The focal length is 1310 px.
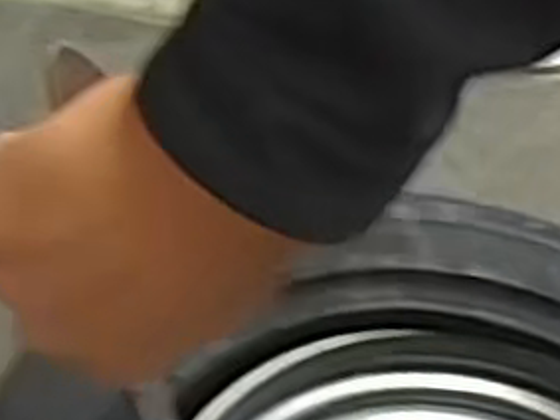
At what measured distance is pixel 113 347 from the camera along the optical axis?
35.9cm

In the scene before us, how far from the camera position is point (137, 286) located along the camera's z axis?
0.34 metres

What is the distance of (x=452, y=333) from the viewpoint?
580 mm

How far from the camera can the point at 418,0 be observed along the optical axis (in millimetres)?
267

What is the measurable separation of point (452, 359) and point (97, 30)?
363 mm

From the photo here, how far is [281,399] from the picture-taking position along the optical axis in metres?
0.57

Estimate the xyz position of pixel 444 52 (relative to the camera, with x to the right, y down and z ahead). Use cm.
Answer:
(3.2, -3.2, 27.6)

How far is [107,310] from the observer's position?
0.35 meters

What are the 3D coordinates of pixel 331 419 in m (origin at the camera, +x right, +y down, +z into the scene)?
(0.022, 0.092, 0.579)

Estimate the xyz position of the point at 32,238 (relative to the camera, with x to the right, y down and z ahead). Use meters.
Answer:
(-0.064, 0.007, 0.332)

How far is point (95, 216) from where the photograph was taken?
324 mm

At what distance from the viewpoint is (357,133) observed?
0.930 feet

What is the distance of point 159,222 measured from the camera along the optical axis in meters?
0.33
